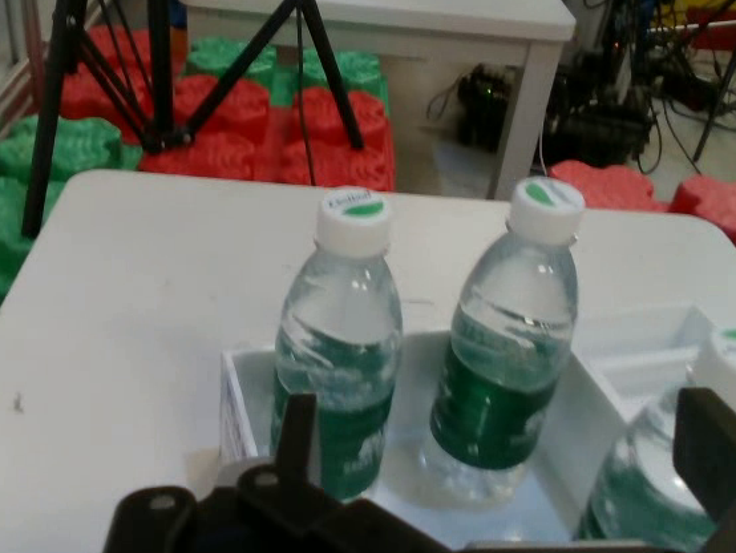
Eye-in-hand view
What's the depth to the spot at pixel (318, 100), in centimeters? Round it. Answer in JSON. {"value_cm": 101}
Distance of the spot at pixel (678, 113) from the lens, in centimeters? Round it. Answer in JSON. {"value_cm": 241}
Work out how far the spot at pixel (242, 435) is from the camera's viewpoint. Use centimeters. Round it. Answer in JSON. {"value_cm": 38}
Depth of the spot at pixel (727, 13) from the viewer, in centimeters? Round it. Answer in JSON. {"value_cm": 277}
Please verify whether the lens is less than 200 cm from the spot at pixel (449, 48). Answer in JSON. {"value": true}
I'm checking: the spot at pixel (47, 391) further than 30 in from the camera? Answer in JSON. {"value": false}
